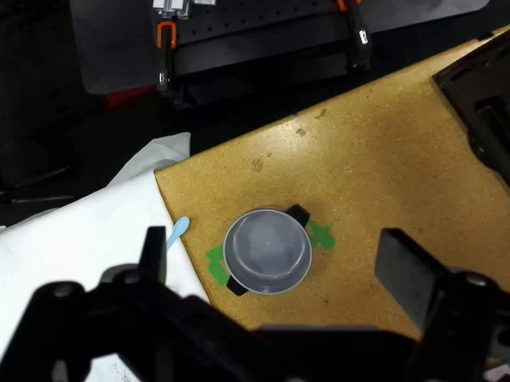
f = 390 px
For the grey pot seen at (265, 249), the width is thirteen centimetres.
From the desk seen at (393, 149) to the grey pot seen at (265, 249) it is twenty-four centimetres.
